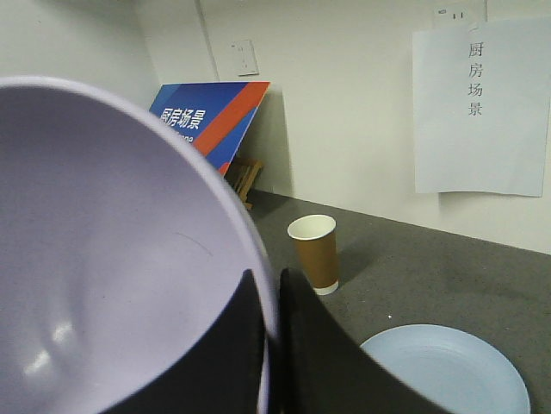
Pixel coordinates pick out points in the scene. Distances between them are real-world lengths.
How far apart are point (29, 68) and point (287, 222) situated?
2.825 ft

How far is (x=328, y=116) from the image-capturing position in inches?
35.85

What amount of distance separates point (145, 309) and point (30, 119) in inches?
3.07

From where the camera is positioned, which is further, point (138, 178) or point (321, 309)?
point (138, 178)

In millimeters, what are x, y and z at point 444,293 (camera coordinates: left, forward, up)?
(-269, 678, -162)

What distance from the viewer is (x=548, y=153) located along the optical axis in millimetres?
629

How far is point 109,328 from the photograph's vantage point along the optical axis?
16.5 cm

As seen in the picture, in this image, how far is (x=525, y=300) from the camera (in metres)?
0.67

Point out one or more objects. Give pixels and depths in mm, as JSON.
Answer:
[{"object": "bowl", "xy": [111, 260], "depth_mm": 165}, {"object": "wall socket", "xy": [245, 56], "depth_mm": 1128}]

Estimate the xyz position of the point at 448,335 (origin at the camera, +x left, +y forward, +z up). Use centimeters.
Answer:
(-23.7, 58.7, -19.8)

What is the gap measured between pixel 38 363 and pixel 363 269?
0.70 metres

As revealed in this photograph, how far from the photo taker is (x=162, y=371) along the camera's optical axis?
158mm

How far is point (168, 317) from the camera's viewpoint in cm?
16.0

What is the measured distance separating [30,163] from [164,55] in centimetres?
135.9

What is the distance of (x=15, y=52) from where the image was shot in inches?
46.68

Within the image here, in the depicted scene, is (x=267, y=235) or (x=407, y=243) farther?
(x=267, y=235)

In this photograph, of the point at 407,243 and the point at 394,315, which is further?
the point at 407,243

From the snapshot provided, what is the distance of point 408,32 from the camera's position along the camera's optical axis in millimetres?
788
